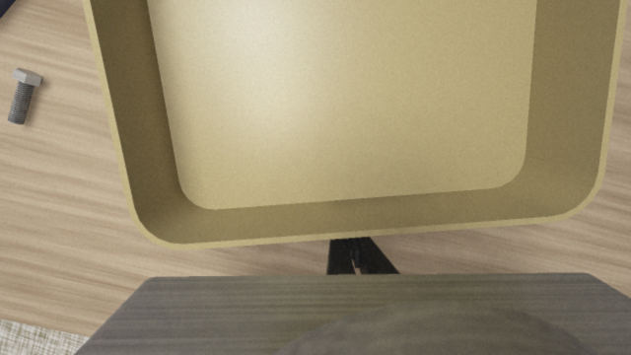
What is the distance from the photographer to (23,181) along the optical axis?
15.8 cm

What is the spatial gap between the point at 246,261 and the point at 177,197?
0.162 feet

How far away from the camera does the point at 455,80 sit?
147mm

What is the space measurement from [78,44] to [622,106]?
0.257 m

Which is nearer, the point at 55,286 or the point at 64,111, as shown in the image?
the point at 64,111

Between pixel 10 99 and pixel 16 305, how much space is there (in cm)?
11.1

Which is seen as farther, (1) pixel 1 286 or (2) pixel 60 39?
(1) pixel 1 286

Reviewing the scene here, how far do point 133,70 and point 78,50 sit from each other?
0.152ft

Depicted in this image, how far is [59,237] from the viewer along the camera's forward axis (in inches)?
6.49

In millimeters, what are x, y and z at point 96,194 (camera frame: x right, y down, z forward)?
(-111, 9, 160)

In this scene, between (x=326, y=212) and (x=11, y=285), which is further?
(x=11, y=285)

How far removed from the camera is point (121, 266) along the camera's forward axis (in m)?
0.169

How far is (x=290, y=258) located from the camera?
0.169 meters

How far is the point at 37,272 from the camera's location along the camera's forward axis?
0.169m

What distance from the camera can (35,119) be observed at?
0.497ft

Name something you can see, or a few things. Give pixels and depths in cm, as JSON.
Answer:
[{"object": "tray", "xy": [354, 113], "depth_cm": 15.0}, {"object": "bolt", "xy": [23, 94], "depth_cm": 14.2}]

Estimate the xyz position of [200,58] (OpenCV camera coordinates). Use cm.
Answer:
(-5.2, -5.4, 14.3)

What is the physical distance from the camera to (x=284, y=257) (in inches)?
6.66
